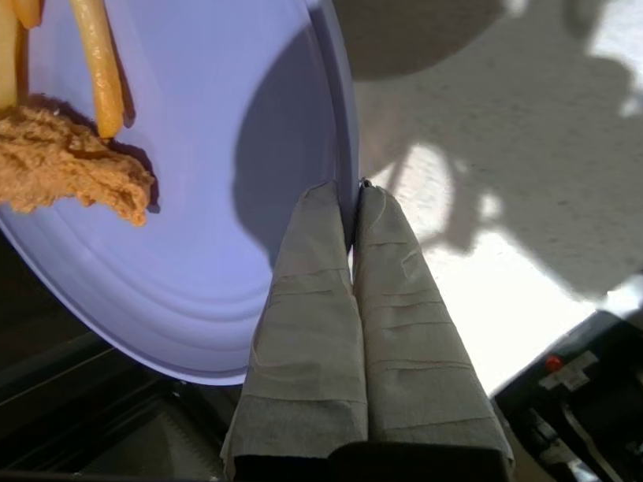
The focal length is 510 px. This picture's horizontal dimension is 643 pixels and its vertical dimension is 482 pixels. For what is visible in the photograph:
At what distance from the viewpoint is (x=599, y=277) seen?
0.251 meters

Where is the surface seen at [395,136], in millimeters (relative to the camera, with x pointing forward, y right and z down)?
(286, 41, -59)

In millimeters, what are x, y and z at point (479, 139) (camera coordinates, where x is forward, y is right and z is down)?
(263, 81, -52)

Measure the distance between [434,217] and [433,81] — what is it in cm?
7.4

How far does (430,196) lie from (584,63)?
0.096 m

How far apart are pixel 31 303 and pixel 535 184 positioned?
1.077ft

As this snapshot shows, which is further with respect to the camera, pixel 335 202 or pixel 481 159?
pixel 481 159

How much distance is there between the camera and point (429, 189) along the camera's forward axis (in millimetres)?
285

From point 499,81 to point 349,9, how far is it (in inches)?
3.63

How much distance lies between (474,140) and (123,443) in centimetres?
27.9

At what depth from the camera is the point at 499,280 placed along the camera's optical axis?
0.911 ft

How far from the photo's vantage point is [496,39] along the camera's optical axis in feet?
0.809

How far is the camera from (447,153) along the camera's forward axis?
27.3 centimetres

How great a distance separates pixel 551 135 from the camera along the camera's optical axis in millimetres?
245

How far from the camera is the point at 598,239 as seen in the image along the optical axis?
247 mm

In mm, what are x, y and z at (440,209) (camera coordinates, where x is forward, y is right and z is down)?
(284, 65, -18)

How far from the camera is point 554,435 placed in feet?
3.140

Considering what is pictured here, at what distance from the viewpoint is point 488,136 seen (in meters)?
0.260

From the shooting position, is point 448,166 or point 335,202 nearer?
point 335,202

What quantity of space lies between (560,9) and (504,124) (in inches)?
2.18

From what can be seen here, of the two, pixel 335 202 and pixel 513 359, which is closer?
pixel 335 202
